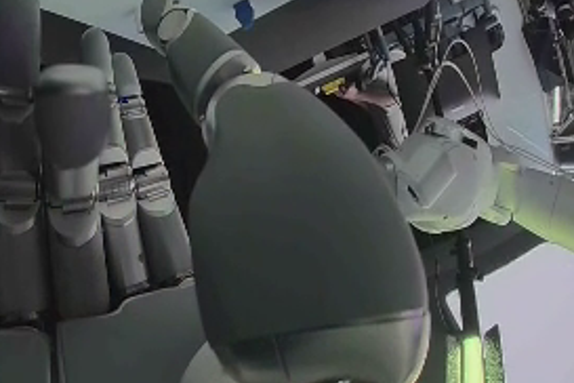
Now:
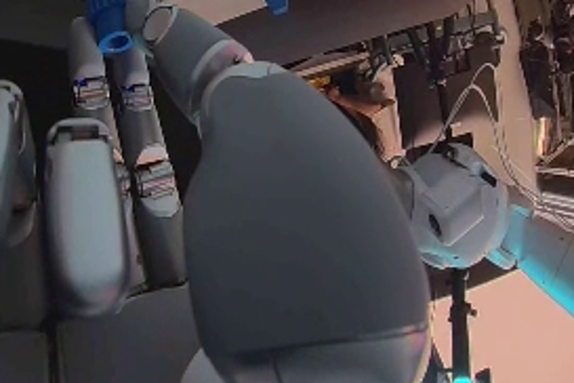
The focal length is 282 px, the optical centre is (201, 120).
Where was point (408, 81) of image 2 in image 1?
[406, 72]
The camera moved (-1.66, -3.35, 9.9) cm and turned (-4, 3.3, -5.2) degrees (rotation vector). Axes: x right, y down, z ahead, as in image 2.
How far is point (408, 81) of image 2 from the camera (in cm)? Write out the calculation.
In image 1: (406, 72)
Lens distortion: too large to triangulate
Estimated depth ≈ 118.3 cm
